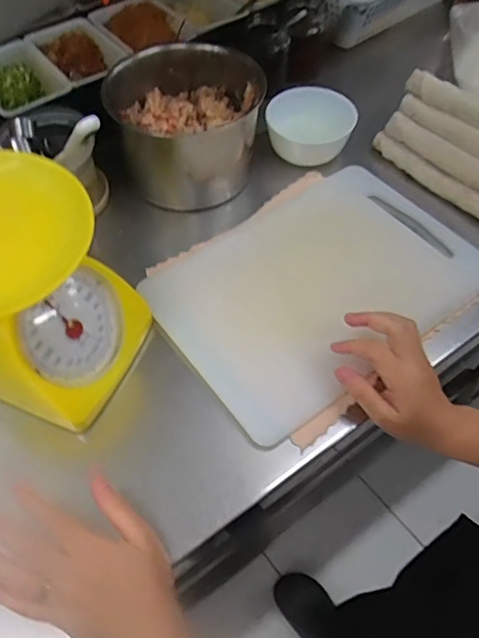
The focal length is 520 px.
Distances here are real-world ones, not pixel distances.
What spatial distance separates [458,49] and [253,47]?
0.923ft

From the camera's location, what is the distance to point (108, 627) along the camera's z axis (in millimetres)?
346

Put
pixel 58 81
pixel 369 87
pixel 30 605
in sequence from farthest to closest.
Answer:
pixel 369 87, pixel 58 81, pixel 30 605

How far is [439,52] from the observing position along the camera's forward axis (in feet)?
2.867

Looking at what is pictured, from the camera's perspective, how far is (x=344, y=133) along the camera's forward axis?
2.092ft

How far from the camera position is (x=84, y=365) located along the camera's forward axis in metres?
0.453

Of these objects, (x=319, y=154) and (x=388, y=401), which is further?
(x=319, y=154)

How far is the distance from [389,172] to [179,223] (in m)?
0.266

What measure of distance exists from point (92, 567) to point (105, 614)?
0.103 feet

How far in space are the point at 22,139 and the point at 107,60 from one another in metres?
0.261

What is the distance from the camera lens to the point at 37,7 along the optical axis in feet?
2.209

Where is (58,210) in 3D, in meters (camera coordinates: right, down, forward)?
(-0.141, -0.084, 0.392)

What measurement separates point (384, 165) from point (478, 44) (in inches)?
8.14

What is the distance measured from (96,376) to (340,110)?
441 mm

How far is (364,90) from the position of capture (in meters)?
0.898

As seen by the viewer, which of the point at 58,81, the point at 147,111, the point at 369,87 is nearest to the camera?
the point at 147,111

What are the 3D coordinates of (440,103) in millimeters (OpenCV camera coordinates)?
(232, -252, 626)

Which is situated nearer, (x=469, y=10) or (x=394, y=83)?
(x=469, y=10)

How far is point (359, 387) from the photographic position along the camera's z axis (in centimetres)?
46.8

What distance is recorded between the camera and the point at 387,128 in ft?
2.173

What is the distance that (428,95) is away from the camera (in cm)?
63.2

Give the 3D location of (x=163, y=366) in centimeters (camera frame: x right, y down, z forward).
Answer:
(-8.8, 5.5, 58.8)
